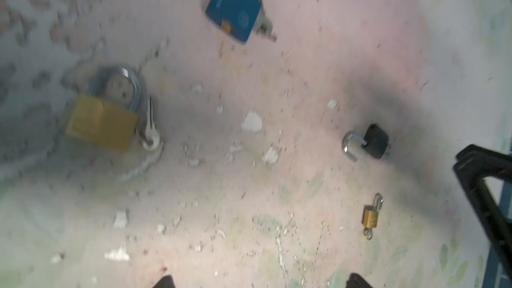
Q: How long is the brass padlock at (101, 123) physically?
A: I make the brass padlock at (101, 123) about 5 centimeters.
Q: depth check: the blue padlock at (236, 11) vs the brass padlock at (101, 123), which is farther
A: The blue padlock is further away.
